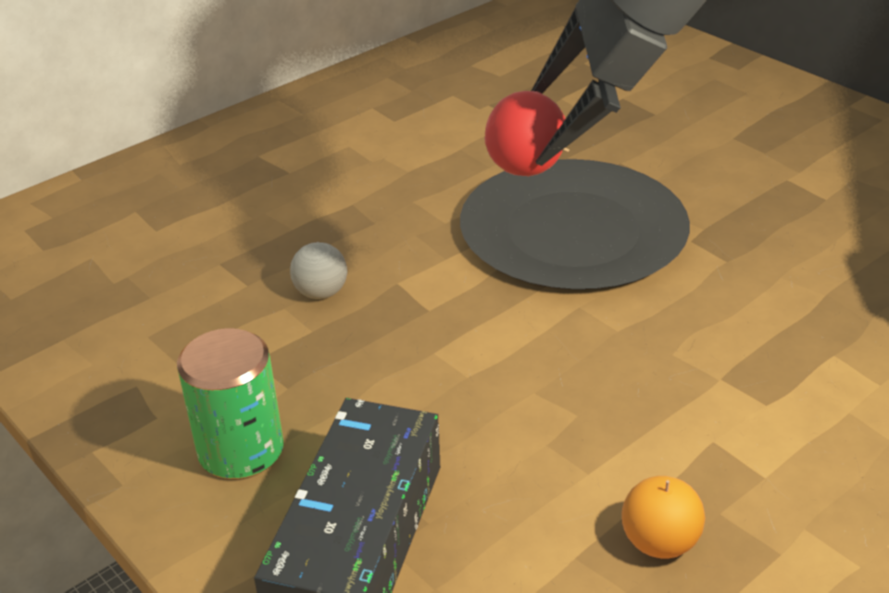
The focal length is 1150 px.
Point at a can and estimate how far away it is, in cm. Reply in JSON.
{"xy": [231, 402], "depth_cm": 90.8}
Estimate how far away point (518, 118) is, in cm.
87.3
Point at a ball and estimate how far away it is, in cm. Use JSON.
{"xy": [319, 271], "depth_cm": 111.9}
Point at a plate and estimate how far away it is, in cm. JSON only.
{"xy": [575, 224], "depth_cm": 124.1}
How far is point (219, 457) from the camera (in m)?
0.95
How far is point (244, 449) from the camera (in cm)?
94.3
